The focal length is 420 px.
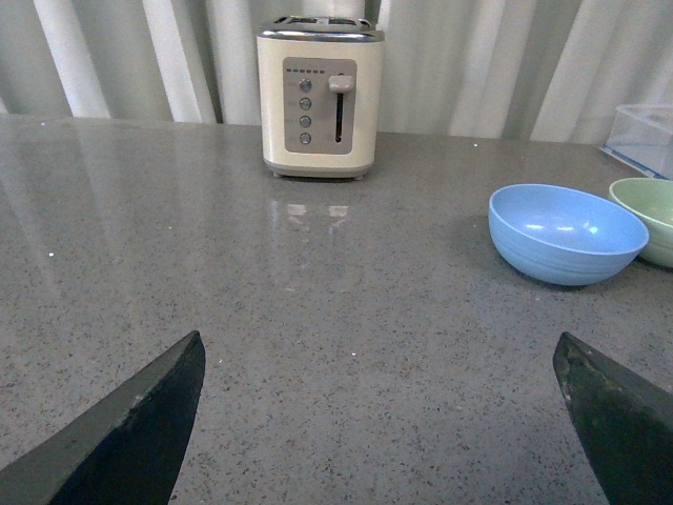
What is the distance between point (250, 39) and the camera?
0.70 m

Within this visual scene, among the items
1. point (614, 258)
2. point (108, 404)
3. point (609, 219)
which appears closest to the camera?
point (108, 404)

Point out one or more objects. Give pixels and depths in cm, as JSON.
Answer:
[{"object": "blue bowl", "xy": [567, 230], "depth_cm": 43.5}]

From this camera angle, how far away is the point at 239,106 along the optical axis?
757 mm

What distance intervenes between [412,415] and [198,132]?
64.6 cm

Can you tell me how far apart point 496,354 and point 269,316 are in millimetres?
174

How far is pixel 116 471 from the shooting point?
6.6 cm

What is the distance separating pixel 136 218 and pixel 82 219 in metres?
0.06

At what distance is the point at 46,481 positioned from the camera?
5.7 cm

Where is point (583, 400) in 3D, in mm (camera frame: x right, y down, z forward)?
(53, 31, 90)

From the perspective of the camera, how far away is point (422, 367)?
0.29 meters

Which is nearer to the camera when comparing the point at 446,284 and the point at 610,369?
the point at 610,369

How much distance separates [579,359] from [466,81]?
0.73 meters

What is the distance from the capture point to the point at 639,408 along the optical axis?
0.249ft

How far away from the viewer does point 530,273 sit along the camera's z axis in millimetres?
369

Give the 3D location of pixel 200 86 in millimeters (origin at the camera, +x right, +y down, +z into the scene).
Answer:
(-241, -305, 742)

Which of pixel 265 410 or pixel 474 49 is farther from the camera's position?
pixel 474 49

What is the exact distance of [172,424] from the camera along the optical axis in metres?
0.08
